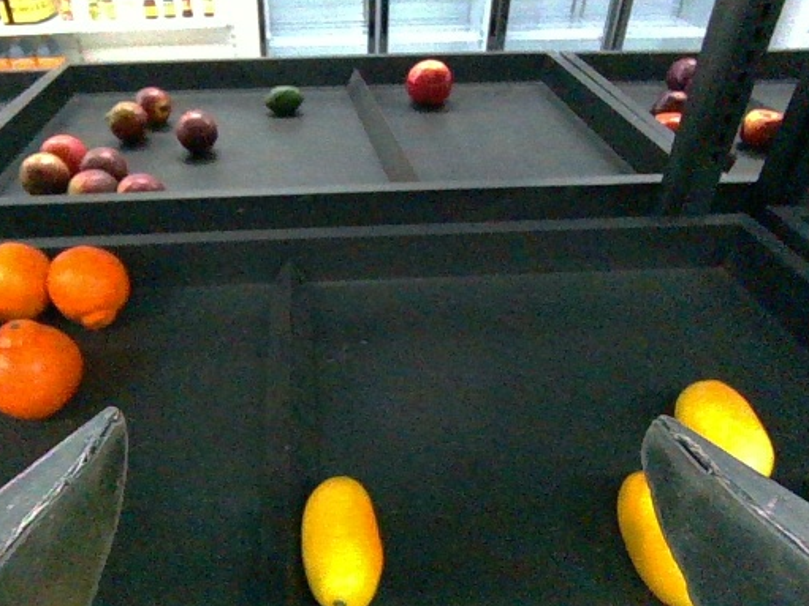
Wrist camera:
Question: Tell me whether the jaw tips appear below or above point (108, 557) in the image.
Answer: Above

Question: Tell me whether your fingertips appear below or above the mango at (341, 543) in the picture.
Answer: Above

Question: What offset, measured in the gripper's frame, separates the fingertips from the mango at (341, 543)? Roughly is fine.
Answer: Left: 0 in / down: 13 in / forward: 9 in

